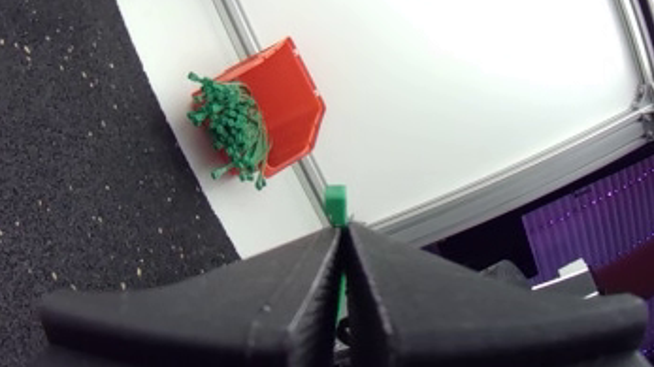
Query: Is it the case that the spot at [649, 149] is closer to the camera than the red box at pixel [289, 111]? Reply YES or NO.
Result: NO
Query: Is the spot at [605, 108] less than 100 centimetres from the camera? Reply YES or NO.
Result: YES
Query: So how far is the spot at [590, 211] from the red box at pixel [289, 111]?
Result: 2627 millimetres
